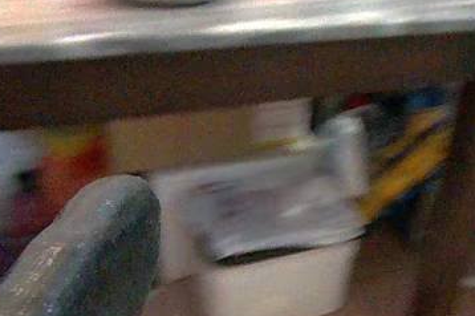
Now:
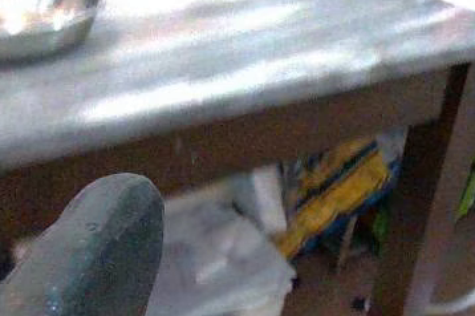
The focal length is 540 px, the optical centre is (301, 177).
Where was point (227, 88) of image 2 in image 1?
[300, 24]
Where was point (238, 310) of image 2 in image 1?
[314, 244]
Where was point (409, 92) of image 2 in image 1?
[446, 52]
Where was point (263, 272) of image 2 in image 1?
[339, 218]
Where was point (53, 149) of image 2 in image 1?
[192, 43]
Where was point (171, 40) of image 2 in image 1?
[273, 1]
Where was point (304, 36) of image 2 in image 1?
[366, 4]
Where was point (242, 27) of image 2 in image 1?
out of view
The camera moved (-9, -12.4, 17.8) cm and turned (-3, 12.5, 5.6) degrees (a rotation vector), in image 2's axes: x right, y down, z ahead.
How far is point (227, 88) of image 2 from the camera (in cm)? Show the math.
In image 1: (300, 24)
Lens distortion: small
With the camera's turn undone = (300, 24) rotated by (3, -12.5, -5.6) degrees = (162, -5)
Parallax in y = -5 - 88 = -93 px
Pixels from centre = -5 - 177 = -182 px
Depth = (focal length × move down - pixels from centre × move ahead) / parallax = (540 × (-12.4) - (-182) × 17.8) / (-93) = (-6696 - (-3239.6)) / (-93) = -3456.4 / (-93) = 37.2 cm
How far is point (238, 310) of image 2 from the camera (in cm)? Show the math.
In image 1: (314, 244)
Lens distortion: small
With the camera's turn undone = (314, 244) rotated by (3, -12.5, -5.6) degrees = (200, 221)
Parallax in y = 221 - 310 = -89 px
Pixels from centre = 221 - 177 = 44 px
Depth = (focal length × move down - pixels from centre × move ahead) / parallax = (540 × (-12.4) - 44 × 17.8) / (-89) = (-6696 - 783.2) / (-89) = -7479.2 / (-89) = 84.0 cm
